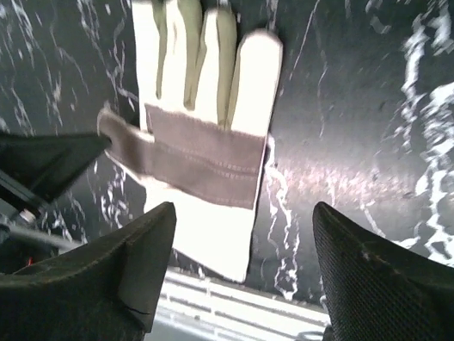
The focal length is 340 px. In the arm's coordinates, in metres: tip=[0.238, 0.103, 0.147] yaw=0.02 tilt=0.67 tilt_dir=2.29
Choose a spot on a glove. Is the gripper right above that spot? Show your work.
Glove: at (194, 155)
Going straight down, the gripper lands at: (326, 132)
Gap right in the image ≈ -0.126 m
Gap up in the image ≈ -0.040 m
Image right, in the arm's axes = (cos(yaw), sin(yaw)) = (cos(0.02), sin(0.02)) = (1.000, 0.020)
Image up, in the arm's axes = (-sin(yaw), cos(yaw)) = (-0.020, 1.000)
Move = gap right * image right + gap up * image up = -0.126 * (1.000, 0.020) + (-0.040) * (-0.020, 1.000) = (-0.125, -0.043) m
New position = tip + move = (0.238, 0.103) + (-0.125, -0.043) = (0.113, 0.060) m
Distance to move = sqrt((-0.125)^2 + (-0.043)^2) = 0.132 m
Lined up (within 0.02 m)? 0.132 >= 0.02, so no
